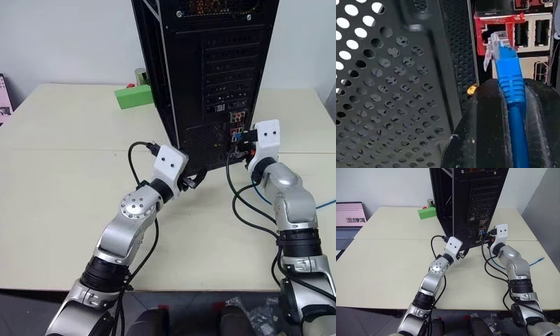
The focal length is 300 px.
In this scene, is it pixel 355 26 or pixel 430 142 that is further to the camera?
pixel 430 142

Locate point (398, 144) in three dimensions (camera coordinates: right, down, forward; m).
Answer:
(-0.028, 0.035, 0.178)

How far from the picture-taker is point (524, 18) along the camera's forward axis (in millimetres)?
122

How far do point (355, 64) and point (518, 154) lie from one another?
9.1 centimetres

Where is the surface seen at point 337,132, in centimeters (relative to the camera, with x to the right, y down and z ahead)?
(-6.0, 2.6, 17.0)

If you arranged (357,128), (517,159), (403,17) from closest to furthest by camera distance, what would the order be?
(517,159) < (403,17) < (357,128)

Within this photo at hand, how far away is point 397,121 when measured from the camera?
16.3 centimetres

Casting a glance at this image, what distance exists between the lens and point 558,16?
4.73 inches

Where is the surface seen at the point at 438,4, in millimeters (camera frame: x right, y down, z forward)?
(-4, -32, 119)

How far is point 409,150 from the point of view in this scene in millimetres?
181

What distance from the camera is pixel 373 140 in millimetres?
177

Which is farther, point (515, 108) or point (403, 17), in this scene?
point (403, 17)

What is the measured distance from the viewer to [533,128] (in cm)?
7.1

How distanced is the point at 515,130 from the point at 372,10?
0.245ft

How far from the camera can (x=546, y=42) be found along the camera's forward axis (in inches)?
5.09

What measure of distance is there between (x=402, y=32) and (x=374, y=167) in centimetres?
10.4

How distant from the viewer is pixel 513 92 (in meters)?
0.09

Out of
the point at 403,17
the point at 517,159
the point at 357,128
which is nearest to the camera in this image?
the point at 517,159

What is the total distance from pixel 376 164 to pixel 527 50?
119 mm

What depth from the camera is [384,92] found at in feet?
0.49

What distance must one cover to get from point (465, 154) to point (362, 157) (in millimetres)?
137
